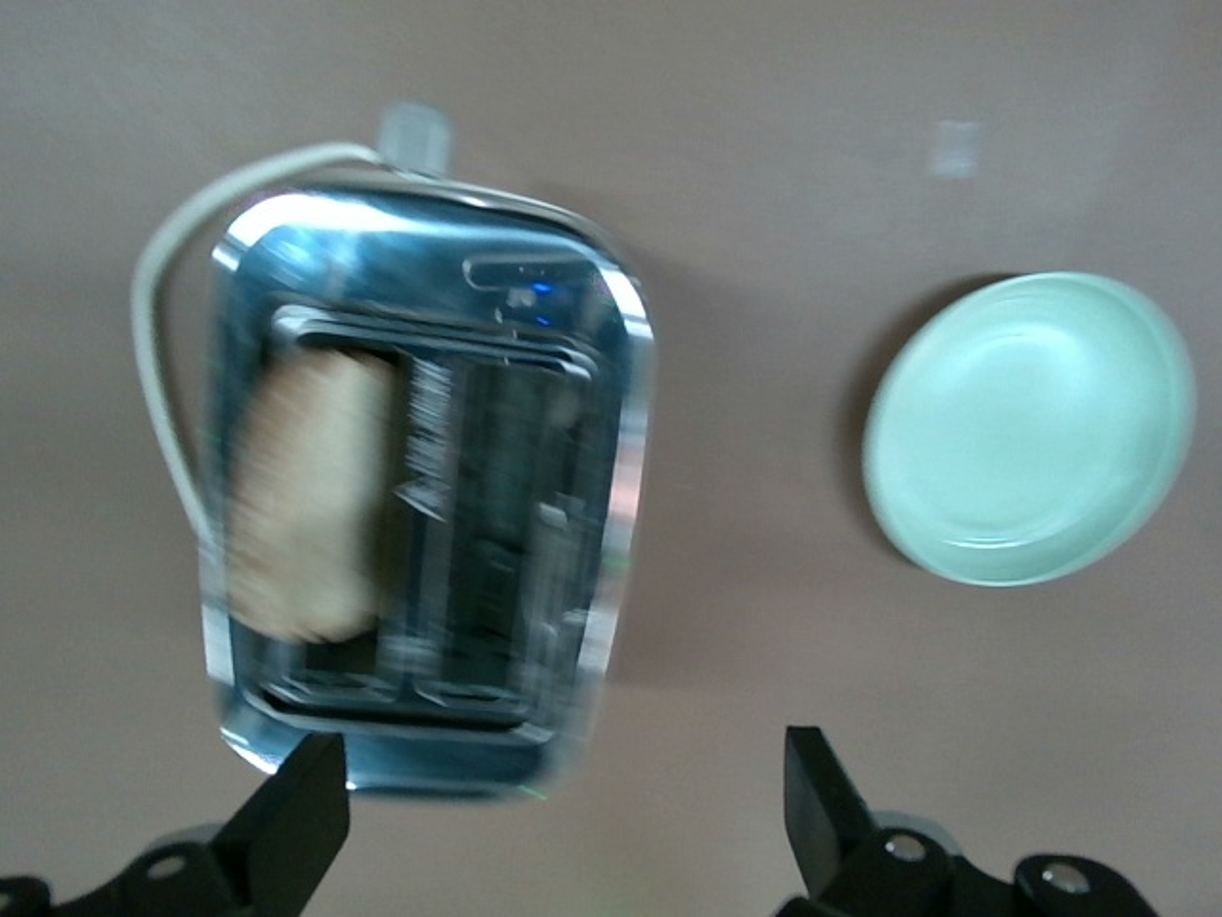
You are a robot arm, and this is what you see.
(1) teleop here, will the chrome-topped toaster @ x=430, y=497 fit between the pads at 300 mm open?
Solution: yep
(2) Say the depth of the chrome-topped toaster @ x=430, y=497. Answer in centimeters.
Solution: About 27.5 cm from the camera.
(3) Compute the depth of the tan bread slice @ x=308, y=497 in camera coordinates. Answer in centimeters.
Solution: Estimated at 24.2 cm.
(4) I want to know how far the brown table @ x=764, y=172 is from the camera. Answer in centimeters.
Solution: The depth is 41.8 cm.
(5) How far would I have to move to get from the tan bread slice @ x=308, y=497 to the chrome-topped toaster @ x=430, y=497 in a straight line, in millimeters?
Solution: Around 46 mm.
